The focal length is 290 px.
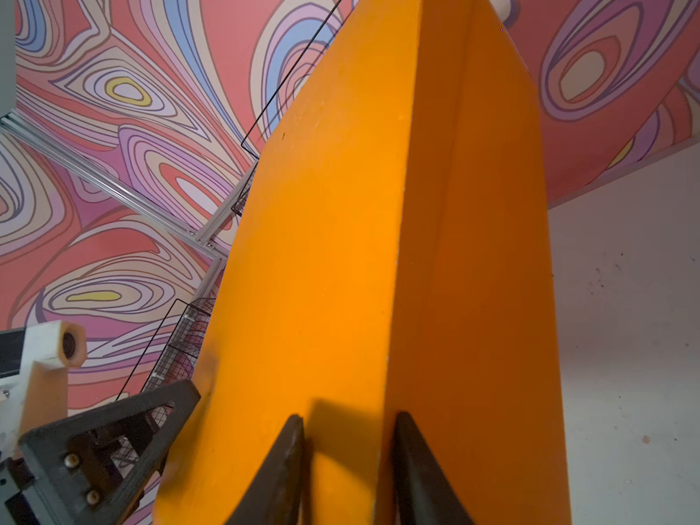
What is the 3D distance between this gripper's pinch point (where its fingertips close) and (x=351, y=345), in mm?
25

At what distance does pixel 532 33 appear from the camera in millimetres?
423

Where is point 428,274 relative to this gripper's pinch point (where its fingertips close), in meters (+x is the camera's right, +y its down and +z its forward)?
(0.026, -0.046, 0.010)

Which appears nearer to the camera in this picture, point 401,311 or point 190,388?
point 401,311

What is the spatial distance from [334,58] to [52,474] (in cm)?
27.8

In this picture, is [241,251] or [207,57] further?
[207,57]

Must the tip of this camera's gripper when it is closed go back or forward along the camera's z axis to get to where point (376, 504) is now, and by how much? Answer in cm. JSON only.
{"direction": "back", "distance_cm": 2.0}

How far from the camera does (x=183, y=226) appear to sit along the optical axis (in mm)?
916

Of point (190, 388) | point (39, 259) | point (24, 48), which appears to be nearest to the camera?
point (190, 388)

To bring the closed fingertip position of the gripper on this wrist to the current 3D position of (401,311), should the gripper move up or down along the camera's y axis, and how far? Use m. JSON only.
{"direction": "up", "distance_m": 0.036}

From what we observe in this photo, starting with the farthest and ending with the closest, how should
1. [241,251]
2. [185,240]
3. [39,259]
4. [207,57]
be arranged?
[185,240] → [39,259] → [207,57] → [241,251]

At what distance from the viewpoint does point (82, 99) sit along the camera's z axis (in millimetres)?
661

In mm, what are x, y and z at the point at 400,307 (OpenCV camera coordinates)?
(16, 14, 96)

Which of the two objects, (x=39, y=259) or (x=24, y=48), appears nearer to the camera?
(x=24, y=48)

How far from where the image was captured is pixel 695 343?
13.47 inches

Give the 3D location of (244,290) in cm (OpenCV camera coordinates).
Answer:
(-7.6, 1.9, 21.2)

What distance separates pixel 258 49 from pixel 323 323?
569 mm

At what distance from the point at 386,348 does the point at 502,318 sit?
0.237 feet

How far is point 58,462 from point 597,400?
1.745 ft

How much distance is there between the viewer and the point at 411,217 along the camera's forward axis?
103 mm

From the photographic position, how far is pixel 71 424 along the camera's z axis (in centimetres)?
16.8

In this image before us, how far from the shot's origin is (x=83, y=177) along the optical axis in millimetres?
775

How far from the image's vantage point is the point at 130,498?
167 millimetres

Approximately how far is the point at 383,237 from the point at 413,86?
2.36 inches

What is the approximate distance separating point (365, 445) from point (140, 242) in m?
0.970

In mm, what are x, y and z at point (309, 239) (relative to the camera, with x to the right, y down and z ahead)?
(-21, -11, 147)

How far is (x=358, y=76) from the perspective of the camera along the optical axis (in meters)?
0.158
